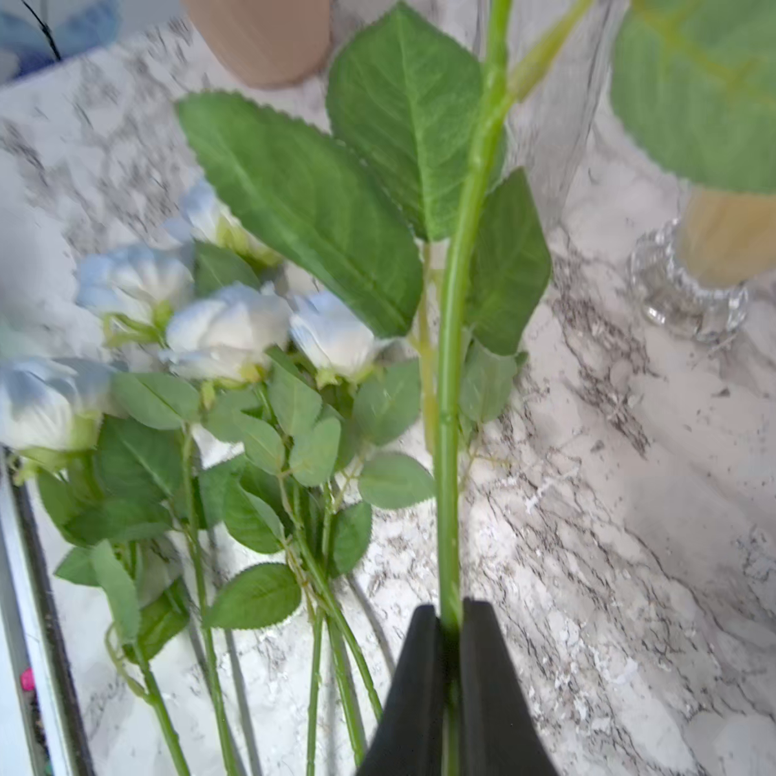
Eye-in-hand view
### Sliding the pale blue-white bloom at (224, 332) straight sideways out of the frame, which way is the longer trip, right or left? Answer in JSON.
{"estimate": "right"}

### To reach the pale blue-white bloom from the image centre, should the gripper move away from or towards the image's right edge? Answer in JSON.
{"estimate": "away from"}

